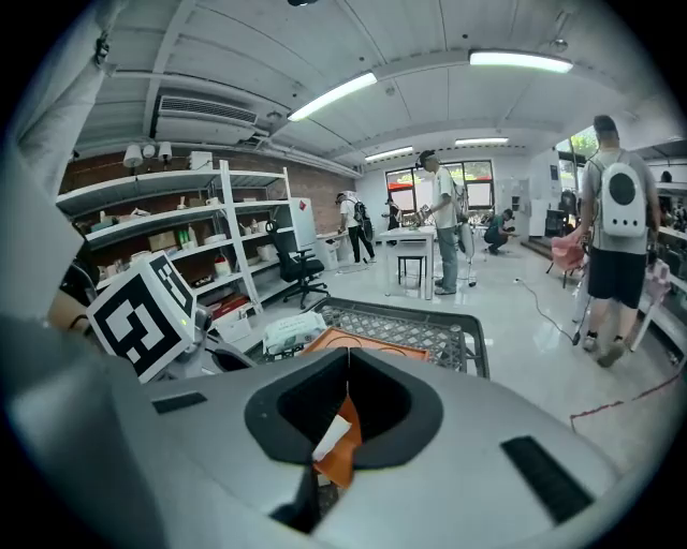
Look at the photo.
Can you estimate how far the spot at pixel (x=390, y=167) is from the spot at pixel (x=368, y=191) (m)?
1.02 metres.
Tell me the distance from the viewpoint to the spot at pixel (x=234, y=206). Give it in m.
1.64 metres.
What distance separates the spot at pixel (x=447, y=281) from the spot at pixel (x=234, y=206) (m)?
2.69 metres.
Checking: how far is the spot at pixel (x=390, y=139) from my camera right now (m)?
2.91 metres.
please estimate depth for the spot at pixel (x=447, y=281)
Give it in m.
1.73 metres.
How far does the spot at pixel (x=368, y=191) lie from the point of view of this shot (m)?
5.03 metres.
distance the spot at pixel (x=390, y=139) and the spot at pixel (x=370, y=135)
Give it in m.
0.45 metres.
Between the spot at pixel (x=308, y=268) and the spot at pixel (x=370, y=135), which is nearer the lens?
The spot at pixel (x=308, y=268).
